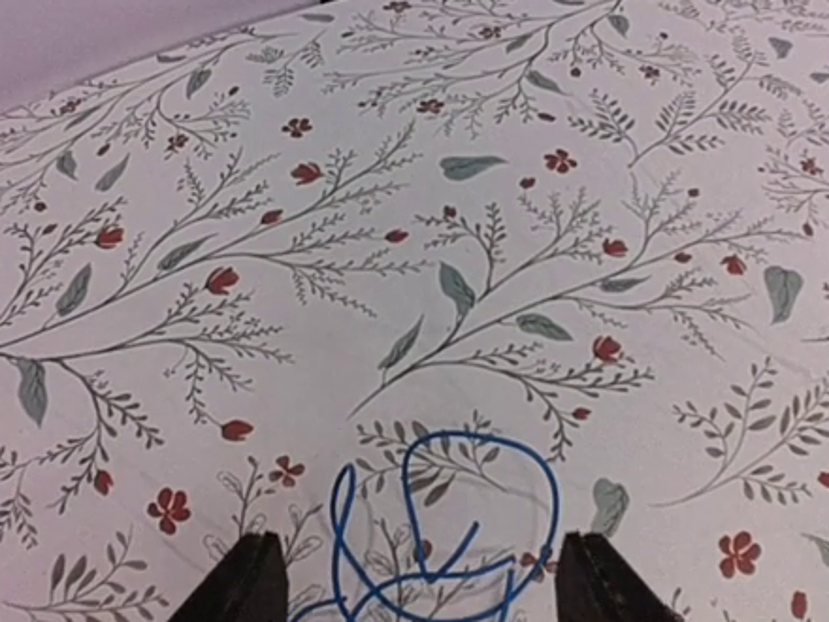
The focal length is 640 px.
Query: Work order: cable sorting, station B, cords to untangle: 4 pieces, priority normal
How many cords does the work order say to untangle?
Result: 4 pieces
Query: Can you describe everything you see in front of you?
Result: A pale surface printed with branches, leaves and small red flowers fills most of the view. A thin blue cord lies in loose, tangled loops near the bottom, between the two dark fingers of your gripper. A plain, pale purplish area shows at the top left corner.
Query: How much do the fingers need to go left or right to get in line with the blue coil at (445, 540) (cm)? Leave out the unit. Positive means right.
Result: 0.8
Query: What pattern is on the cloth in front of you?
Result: It has thin branching stems with grey-green leaves and small red flowers on a pale background.
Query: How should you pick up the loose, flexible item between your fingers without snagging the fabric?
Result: Pinch a raised loop and lift gently
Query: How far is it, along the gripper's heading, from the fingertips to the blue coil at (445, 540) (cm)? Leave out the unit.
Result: 7.1
